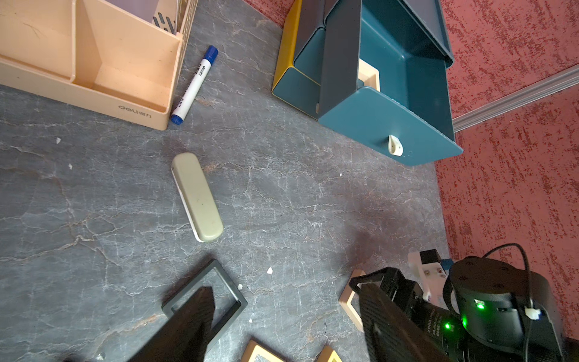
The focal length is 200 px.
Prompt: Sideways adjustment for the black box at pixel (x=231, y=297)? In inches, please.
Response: left: 2.9 inches

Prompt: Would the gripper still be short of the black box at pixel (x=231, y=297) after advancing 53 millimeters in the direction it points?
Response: yes

